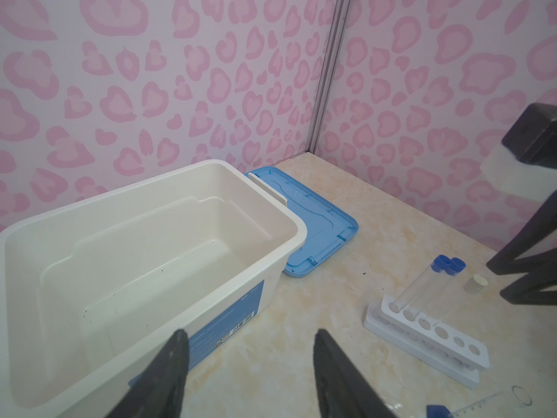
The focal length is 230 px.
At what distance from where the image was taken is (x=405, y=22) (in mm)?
632

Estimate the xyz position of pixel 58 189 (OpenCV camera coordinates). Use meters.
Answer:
(-0.421, -0.035, 0.396)

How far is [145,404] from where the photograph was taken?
5.6cm

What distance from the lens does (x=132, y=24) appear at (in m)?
0.373

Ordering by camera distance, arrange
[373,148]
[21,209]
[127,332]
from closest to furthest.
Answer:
[127,332] < [21,209] < [373,148]

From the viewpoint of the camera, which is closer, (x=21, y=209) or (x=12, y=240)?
(x=12, y=240)

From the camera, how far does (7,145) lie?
12.57 inches

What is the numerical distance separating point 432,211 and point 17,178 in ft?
3.208

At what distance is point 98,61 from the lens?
36.1 cm

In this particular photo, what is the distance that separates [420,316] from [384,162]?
0.501m

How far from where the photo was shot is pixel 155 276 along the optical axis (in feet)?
1.353

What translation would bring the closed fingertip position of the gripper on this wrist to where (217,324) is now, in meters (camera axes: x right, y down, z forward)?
(-0.064, 0.082, 0.189)

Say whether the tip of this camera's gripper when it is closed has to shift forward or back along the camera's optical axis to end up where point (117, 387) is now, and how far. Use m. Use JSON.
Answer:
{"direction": "forward", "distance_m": 0.105}

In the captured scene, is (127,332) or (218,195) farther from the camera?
(218,195)

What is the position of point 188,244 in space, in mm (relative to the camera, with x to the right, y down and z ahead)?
(-187, 68, 458)

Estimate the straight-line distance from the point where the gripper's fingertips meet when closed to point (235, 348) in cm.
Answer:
30.8

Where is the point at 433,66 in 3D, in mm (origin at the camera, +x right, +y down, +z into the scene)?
(375, -327, 628)

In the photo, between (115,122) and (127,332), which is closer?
(127,332)

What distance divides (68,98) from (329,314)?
56.7cm

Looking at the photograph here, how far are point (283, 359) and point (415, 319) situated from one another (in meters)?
0.212

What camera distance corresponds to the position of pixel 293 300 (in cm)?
43.4

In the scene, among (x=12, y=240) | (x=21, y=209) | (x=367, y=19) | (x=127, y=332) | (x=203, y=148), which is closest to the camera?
(x=12, y=240)

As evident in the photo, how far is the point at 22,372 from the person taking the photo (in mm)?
164

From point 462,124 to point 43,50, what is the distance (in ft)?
2.823

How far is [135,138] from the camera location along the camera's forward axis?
45.8 cm

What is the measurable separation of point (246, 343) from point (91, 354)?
8.87 inches

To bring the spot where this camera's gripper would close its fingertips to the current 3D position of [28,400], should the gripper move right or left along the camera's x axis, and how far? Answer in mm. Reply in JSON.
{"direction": "left", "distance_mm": 175}
